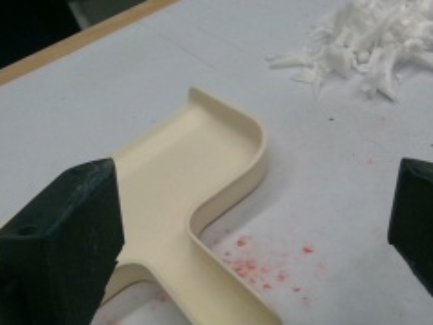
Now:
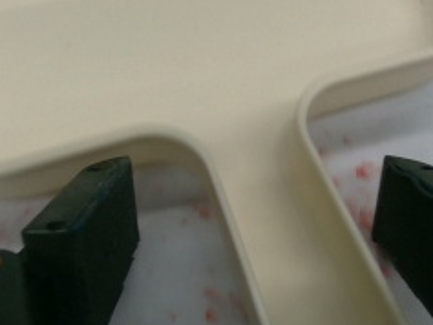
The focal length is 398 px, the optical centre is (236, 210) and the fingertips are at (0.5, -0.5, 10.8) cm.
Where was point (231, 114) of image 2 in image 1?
[160, 243]
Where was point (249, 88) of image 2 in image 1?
[166, 226]
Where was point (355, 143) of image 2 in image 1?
[233, 230]
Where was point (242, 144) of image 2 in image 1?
[169, 256]
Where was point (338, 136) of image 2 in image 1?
[223, 230]
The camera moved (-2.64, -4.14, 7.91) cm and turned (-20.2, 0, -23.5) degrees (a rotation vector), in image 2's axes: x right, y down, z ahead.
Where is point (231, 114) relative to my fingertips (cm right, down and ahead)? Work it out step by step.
Match in image 1: (160, 243)
Lens distortion: small
Corrected for the turn = (160, 243) rotated by (20.2, 0, 23.5) degrees = (179, 68)
Disparity in x = 179 − 231 = -52 px
Pixels from centre = 179 − 236 = -57 px
Depth = (focal length × move right − pixels from centre × move ahead) / disparity = (398 × (-2.64) − (-57) × 7.91) / (-52) = (-1050.72 − (-450.87)) / (-52) = -599.85 / (-52) = 11.5 cm
Right of the camera = (x − centre x) × depth / focal length = (231 − 236) × 11.5 / 398 = -0.1 cm
Down from the camera = (y − centre y) × depth / focal length = (114 − 210) × 11.5 / 398 = -2.8 cm
Offset = (right, down, depth) − fingertips = (-0.1, -2.8, 11.5) − (0.5, -0.5, 10.8) = (-0.6, -2.3, 0.7) cm
Between the fingers? no
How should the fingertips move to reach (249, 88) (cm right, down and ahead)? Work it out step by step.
Match in image 1: (166, 226)
Lens distortion: small
Corrected for the turn = (166, 226) rotated by (20.2, 0, 23.5) degrees = (191, 53)
Disparity in x = 191 − 249 = -58 px
Pixels from centre = 191 − 236 = -45 px
Depth = (focal length × move right − pixels from centre × move ahead) / disparity = (398 × (-2.64) − (-45) × 7.91) / (-58) = (-1050.72 − (-355.95)) / (-58) = -694.77 / (-58) = 12.0 cm
Right of the camera = (x − centre x) × depth / focal length = (249 − 236) × 12.0 / 398 = 0.4 cm
Down from the camera = (y − centre y) × depth / focal length = (88 − 210) × 12.0 / 398 = -3.7 cm
Offset = (right, down, depth) − fingertips = (0.4, -3.7, 12.0) − (0.5, -0.5, 10.8) = (-0.1, -3.2, 1.2) cm
Between the fingers? no
